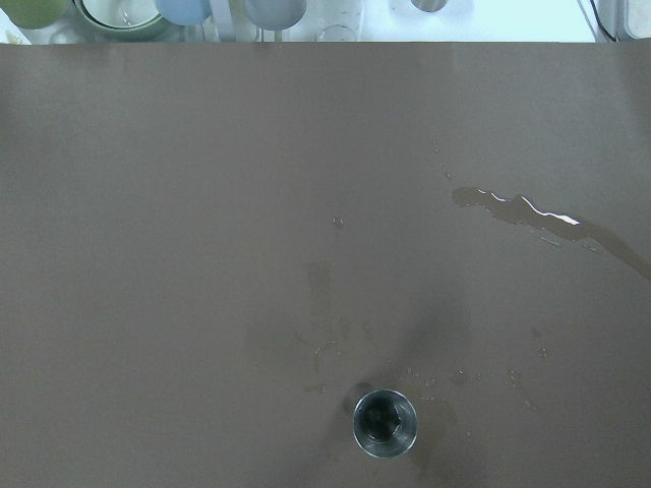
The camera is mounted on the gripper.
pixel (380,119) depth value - 51.3 centimeters
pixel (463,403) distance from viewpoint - 45.4 centimeters
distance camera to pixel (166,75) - 51.4 centimeters
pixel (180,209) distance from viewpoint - 48.5 centimeters
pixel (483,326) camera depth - 47.0 centimeters
